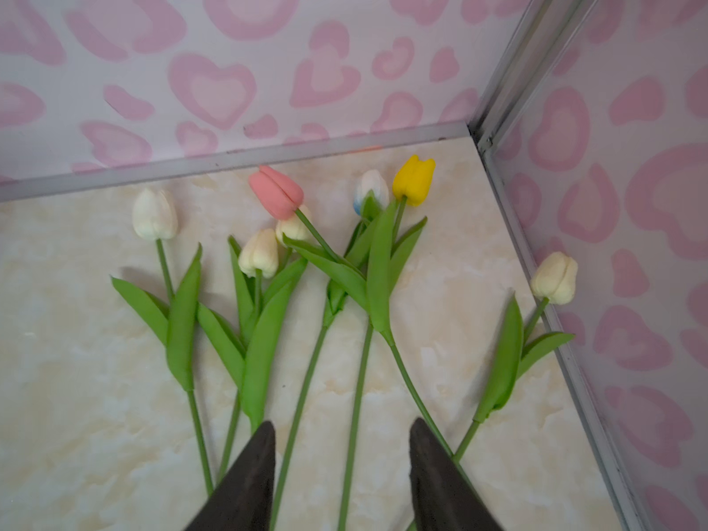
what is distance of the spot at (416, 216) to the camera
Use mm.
301
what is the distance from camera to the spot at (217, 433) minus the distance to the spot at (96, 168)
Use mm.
-89
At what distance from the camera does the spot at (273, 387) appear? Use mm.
238
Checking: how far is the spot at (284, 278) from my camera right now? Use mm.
249
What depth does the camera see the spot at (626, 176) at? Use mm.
247
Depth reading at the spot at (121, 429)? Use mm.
222
